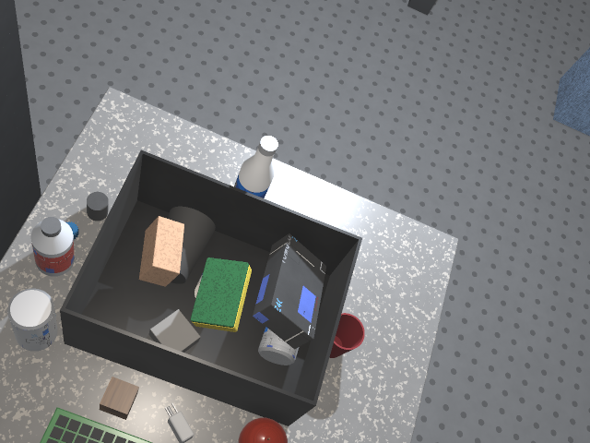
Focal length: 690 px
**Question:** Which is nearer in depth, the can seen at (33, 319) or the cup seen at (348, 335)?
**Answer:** The can.

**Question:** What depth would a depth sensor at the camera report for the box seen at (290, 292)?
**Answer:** 1.12 m.

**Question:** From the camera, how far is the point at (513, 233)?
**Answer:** 2.41 m.

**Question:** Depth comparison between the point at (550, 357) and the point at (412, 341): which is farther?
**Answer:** The point at (550, 357).

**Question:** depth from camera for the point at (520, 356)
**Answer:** 2.20 m.

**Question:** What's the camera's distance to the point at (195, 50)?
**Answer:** 2.41 m.

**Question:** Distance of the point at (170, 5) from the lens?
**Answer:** 2.46 m.

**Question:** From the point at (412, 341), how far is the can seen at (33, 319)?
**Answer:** 0.68 m.

